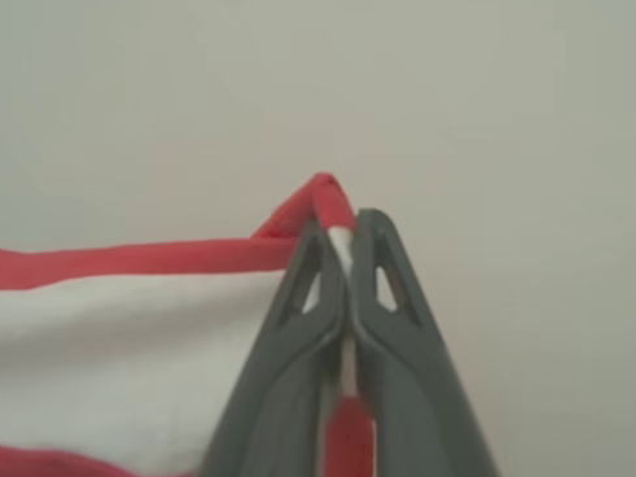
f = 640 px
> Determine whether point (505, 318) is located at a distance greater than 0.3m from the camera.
Yes
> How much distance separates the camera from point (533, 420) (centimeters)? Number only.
45.0
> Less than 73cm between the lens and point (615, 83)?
Yes
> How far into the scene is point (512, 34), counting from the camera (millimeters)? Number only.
415
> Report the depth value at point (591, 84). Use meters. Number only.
0.410
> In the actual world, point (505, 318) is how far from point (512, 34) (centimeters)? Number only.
20.1
